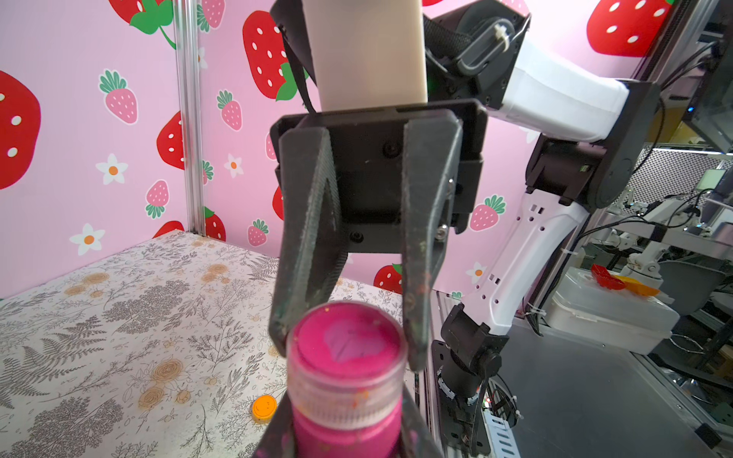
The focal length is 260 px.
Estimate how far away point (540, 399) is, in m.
0.491
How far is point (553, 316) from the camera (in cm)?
68.2
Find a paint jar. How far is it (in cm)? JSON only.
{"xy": [347, 345], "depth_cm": 7.0}
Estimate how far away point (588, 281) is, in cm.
67.3
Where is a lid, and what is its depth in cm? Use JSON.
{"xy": [581, 294], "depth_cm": 66.2}
